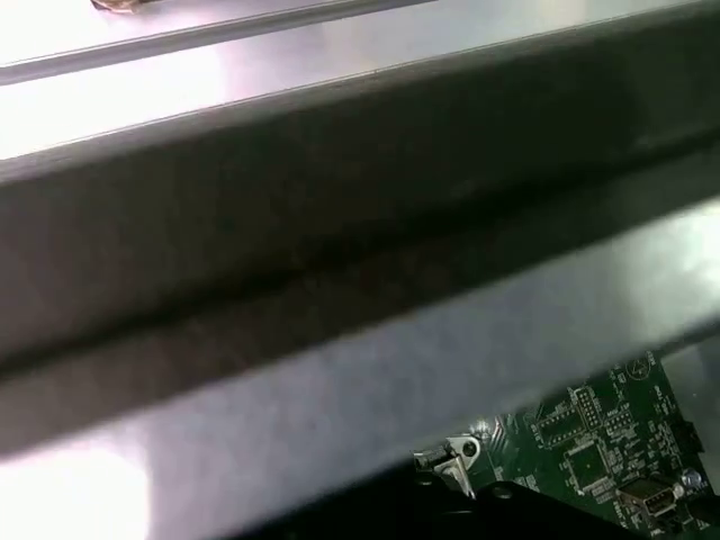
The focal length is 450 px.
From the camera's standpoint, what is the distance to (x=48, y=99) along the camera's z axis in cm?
18.7

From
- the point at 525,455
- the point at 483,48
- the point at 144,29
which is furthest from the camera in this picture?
the point at 483,48

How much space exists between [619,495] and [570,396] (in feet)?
0.144

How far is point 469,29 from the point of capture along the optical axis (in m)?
0.228

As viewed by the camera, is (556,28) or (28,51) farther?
(556,28)

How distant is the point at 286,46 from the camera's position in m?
0.210

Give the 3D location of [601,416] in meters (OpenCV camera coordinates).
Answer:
(0.101, 0.059, 0.184)

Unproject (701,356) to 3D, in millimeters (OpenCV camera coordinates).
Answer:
(166, 39, 213)

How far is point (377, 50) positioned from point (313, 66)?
0.110 ft

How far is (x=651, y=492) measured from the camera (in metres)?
0.171

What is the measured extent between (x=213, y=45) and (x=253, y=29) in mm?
21

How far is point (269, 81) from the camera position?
206 mm

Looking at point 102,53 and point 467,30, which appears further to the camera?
point 467,30

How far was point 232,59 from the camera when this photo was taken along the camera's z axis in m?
0.204

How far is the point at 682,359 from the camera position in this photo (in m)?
0.212

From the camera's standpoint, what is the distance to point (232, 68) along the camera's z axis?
0.204 meters

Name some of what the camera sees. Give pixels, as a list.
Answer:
- metal case wall (338, 281)

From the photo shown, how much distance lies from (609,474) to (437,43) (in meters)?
0.212
